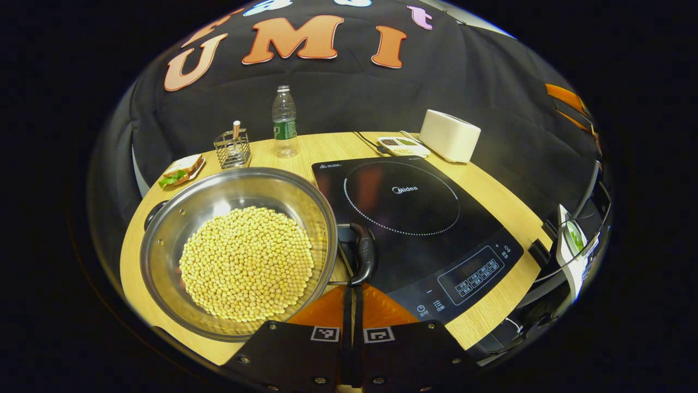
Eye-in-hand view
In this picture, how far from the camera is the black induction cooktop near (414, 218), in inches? Approx. 8.4 inches.
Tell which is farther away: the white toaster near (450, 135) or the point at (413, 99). The point at (413, 99).
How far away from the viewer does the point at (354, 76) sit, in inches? Approx. 21.3 inches.
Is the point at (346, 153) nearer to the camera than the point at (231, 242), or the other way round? The point at (231, 242).
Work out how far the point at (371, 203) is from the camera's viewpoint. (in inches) Approx. 9.2 inches.
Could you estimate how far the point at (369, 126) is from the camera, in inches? Approx. 28.4 inches.
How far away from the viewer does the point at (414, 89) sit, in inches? Approx. 22.2 inches.
